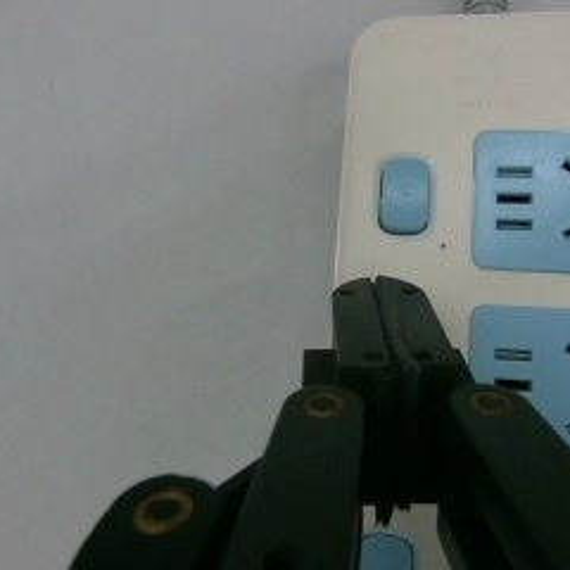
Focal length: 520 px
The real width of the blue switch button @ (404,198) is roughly 11 millimeters.
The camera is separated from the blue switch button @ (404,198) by 120 millimeters.
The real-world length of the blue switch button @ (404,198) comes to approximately 18 millimeters.
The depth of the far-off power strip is 119 millimeters.
